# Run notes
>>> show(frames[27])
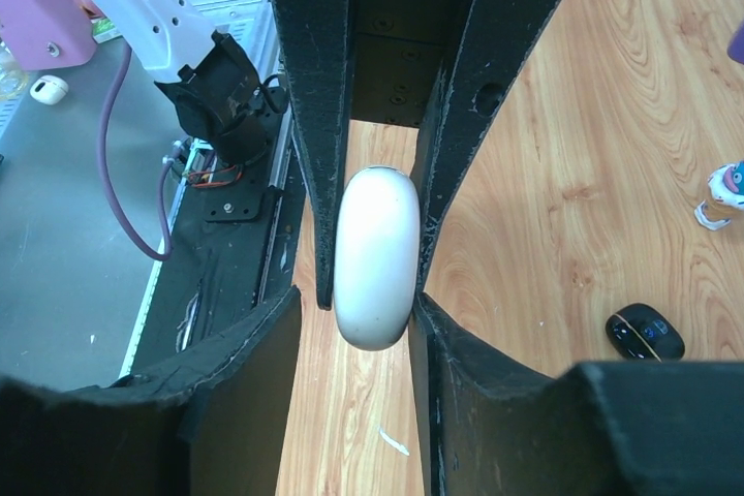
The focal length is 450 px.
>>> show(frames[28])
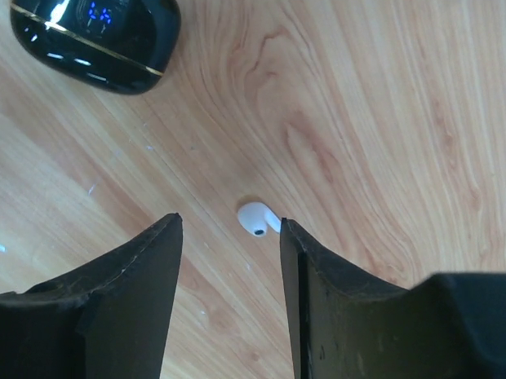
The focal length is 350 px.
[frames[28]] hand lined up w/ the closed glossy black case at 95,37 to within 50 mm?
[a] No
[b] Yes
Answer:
a
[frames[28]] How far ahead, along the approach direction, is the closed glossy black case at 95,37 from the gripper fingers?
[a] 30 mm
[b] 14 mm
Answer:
a
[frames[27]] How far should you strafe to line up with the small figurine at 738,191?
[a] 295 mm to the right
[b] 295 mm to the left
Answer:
a
